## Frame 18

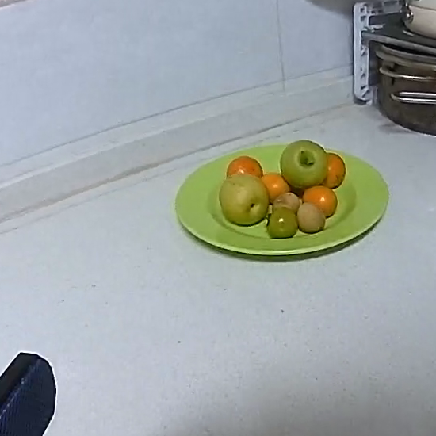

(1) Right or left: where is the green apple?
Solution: Right.
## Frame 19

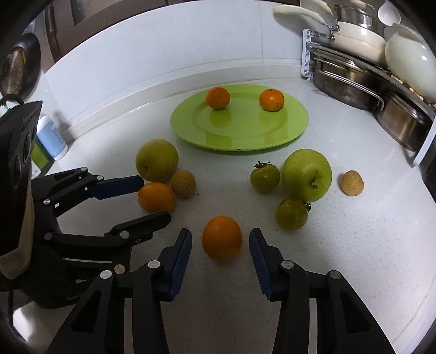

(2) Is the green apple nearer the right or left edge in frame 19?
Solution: Right.
